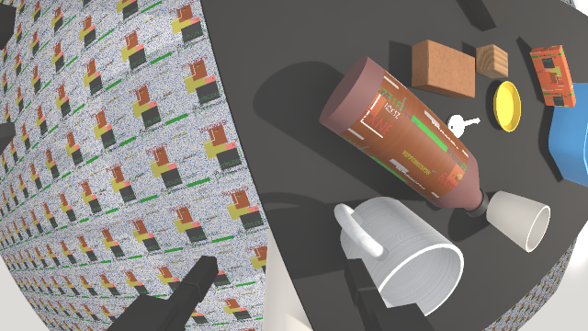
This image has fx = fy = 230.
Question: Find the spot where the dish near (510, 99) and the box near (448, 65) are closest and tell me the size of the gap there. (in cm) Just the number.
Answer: 6.0

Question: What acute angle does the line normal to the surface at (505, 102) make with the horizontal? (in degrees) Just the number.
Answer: 90

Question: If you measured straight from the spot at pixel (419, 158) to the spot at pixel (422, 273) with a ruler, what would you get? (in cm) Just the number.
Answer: 11.4

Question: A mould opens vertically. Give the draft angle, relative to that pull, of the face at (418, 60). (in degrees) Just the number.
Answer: 0

